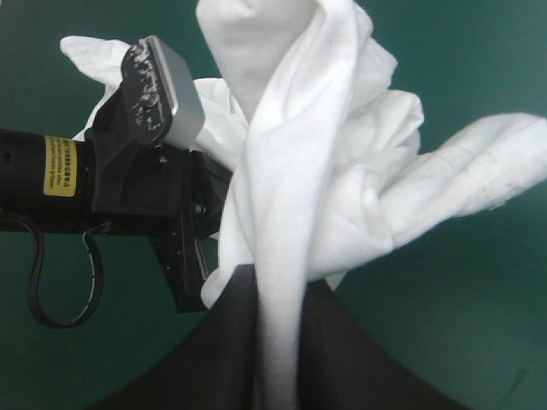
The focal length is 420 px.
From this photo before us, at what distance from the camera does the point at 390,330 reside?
0.277m

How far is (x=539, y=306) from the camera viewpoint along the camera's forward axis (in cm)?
23.4

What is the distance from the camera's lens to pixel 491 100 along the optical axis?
0.260 m

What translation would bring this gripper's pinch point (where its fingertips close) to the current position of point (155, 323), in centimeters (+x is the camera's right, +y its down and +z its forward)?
(-11.1, 9.7, 27.4)

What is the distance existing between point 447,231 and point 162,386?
23.7 centimetres

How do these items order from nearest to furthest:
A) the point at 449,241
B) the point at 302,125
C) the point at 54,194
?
the point at 302,125, the point at 54,194, the point at 449,241

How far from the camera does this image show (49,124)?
55.2cm

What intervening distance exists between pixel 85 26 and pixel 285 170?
0.525m

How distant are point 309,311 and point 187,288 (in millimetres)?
144

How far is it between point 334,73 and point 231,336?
6.6 centimetres

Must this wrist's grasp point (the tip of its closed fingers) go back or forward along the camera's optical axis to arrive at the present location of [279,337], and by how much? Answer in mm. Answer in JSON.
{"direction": "back", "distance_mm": 27}

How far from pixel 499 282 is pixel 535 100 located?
10.7cm

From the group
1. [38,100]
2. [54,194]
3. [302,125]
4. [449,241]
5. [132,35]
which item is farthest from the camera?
[38,100]

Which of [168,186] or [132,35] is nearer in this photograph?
[168,186]

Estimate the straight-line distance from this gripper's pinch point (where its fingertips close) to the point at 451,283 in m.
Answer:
0.178

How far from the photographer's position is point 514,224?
245mm

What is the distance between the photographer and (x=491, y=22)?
265 millimetres

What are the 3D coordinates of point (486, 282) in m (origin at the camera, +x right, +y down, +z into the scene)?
(0.126, 0.057, 0.250)

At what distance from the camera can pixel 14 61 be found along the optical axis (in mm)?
627

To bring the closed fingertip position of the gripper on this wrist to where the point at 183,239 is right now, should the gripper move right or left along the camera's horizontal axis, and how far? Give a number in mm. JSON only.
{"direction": "left", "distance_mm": 50}

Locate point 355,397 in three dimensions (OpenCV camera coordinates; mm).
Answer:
(12, 31, 62)

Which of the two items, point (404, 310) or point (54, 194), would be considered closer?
point (54, 194)

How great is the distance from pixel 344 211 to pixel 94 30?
51.1 centimetres

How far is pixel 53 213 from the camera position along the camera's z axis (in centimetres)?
22.3

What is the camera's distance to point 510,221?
24.7cm

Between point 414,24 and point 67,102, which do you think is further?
point 67,102

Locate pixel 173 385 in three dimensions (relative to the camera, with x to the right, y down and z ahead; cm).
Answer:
(-1.5, 3.0, 6.5)
